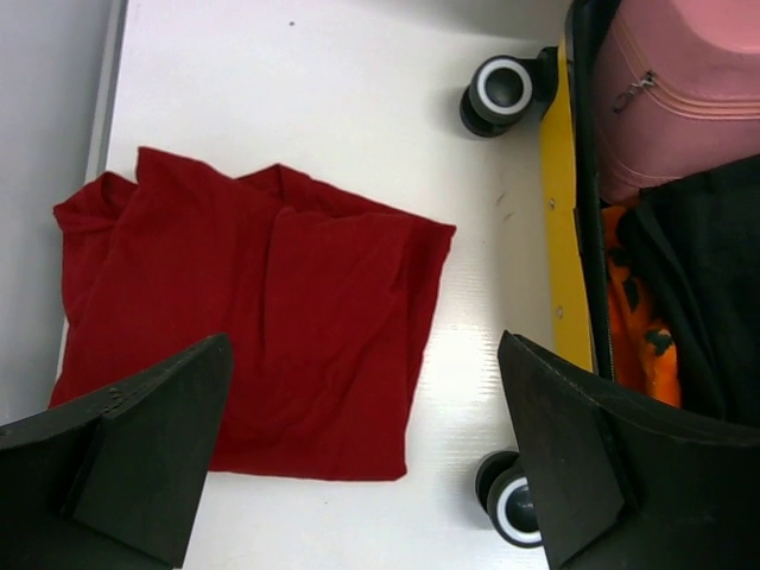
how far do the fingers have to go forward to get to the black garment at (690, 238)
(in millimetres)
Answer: It's 130 millimetres.
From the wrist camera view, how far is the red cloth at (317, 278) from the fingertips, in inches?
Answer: Around 8.6 inches, I'd say.
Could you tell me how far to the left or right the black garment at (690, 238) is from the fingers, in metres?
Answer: Maybe 0.204 metres to the right.
